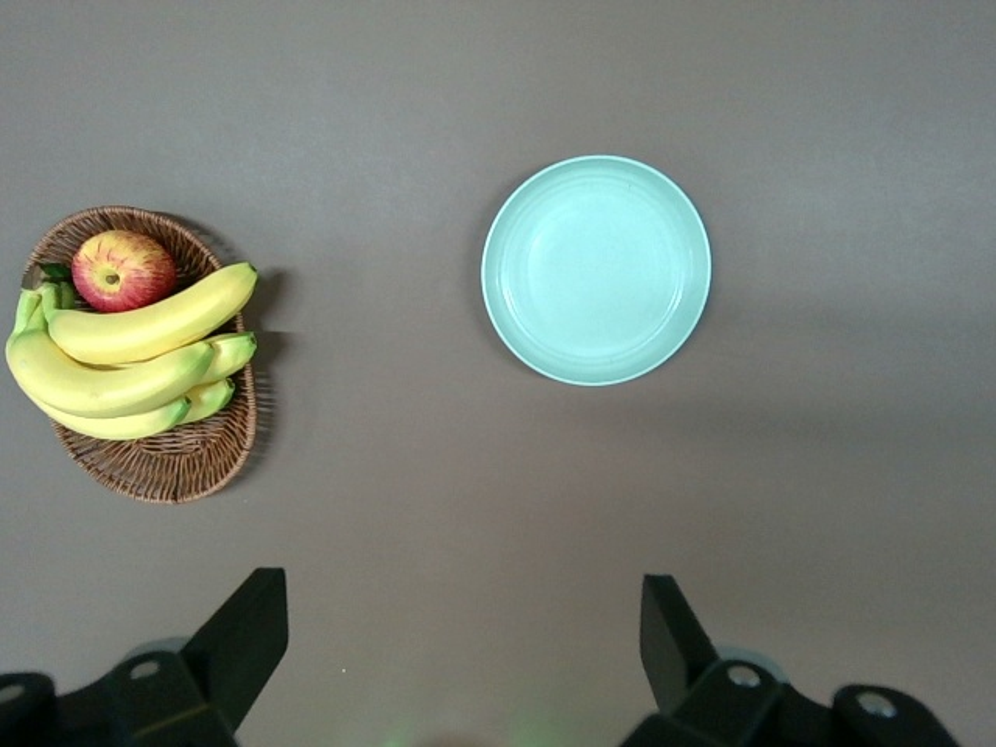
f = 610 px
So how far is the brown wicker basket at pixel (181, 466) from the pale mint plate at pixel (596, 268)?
17.7 in
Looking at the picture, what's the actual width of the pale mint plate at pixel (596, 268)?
7.8 in
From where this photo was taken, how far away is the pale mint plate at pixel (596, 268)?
21.4 in
